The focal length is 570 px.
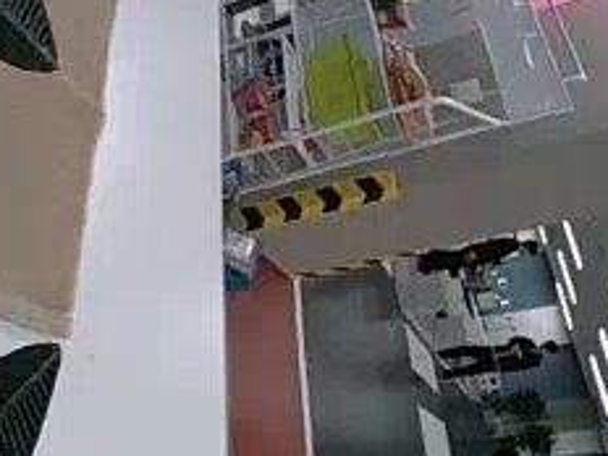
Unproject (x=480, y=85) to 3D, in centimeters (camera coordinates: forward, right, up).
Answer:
(246.8, 76.3, 61.9)

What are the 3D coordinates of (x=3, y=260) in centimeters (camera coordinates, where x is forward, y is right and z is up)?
(35.7, -19.3, -2.1)

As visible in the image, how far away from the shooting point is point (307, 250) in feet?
9.793

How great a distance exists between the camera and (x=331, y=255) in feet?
10.066

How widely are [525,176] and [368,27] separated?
0.968 metres

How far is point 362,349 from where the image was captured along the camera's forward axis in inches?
186.34

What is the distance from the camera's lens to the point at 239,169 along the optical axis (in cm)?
195.1

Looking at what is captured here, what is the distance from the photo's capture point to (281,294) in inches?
131.01

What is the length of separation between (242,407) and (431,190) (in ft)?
4.106

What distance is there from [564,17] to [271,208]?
4.977 feet

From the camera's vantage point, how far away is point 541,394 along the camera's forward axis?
495.59 inches

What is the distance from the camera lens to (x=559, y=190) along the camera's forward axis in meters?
2.589

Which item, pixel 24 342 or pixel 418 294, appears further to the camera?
pixel 418 294

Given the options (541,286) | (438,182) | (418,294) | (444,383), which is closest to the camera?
(438,182)

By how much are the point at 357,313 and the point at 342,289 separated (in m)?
0.421

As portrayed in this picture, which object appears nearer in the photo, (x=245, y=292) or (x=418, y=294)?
(x=245, y=292)

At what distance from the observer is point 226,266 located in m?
2.413

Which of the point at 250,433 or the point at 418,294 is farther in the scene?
the point at 418,294

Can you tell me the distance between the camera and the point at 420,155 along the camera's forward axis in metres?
2.443

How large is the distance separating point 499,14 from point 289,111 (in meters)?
0.870

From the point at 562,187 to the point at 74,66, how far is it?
2.498m

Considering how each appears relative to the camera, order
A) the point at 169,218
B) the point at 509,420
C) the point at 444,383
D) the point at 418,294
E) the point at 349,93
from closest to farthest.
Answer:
1. the point at 169,218
2. the point at 349,93
3. the point at 418,294
4. the point at 444,383
5. the point at 509,420

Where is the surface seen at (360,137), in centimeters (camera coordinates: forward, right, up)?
(191.9, 18.7, 30.5)
